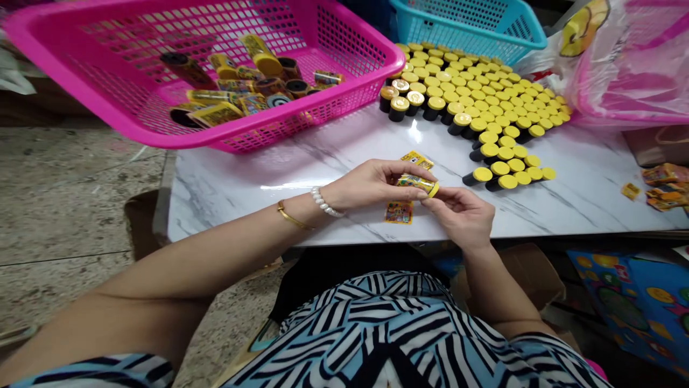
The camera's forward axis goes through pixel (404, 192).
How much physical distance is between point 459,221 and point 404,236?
9.6 cm

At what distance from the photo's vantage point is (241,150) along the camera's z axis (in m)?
0.244

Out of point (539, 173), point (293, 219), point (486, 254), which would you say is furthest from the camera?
point (539, 173)

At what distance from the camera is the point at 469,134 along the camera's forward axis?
346mm

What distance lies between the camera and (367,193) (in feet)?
0.625

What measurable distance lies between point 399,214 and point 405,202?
0.029 m

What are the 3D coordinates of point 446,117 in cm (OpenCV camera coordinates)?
(8.3, -19.5, 34.2)

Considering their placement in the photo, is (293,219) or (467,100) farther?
(467,100)

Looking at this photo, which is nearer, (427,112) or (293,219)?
(293,219)

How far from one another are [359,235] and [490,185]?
265 mm

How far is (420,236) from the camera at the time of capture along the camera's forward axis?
0.276m

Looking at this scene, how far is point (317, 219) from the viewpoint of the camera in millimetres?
202

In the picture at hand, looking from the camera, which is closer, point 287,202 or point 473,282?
point 287,202

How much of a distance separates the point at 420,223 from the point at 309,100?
263 mm

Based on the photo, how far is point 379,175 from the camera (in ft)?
0.674

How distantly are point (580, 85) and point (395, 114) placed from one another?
387 mm

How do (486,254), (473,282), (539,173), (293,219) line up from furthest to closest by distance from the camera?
(539,173), (473,282), (486,254), (293,219)

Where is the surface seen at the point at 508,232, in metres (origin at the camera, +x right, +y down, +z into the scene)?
(0.191, 0.097, 0.317)

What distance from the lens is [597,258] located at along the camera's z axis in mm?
605

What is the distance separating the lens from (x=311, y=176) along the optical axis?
10.61 inches

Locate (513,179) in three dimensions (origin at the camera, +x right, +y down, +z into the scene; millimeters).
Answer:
(186, -29, 295)

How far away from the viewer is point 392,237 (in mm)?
269

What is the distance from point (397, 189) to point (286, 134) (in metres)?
0.218
